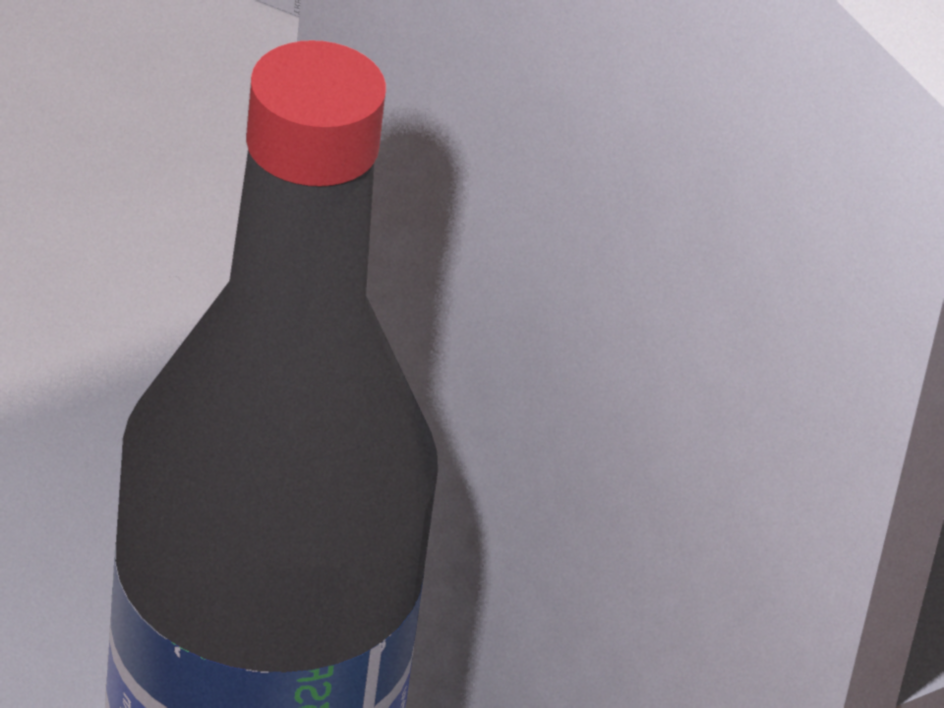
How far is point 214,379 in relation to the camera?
0.96 metres

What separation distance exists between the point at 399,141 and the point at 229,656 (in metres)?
0.14

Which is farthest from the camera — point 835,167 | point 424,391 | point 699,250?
point 424,391

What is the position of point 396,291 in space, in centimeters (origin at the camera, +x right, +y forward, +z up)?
(-1.9, 107.4, 1.6)

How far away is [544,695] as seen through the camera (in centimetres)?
107.0

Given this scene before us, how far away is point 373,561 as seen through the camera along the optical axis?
0.98 metres

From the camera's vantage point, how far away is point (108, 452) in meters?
1.26

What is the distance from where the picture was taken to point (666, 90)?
3.043ft

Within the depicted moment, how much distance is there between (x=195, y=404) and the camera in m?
0.97

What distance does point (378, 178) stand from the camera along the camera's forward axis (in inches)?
41.90

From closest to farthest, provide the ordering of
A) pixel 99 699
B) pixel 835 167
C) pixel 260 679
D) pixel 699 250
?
pixel 835 167, pixel 699 250, pixel 260 679, pixel 99 699

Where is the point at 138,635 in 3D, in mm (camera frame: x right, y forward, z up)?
(-81, 1011, -68)

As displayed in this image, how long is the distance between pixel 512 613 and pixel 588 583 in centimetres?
4.6

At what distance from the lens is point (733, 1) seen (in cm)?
89.2

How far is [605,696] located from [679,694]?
1.52 inches

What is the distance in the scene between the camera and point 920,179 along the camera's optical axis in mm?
851

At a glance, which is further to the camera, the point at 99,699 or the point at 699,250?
the point at 99,699

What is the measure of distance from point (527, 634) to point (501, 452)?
0.167 feet

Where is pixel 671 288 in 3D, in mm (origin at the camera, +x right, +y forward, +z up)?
(45, 952, 15)

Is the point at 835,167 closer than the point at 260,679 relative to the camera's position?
Yes

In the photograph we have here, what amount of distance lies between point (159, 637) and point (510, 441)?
0.10m

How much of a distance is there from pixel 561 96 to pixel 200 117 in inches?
16.73

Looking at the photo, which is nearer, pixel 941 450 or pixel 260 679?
pixel 941 450
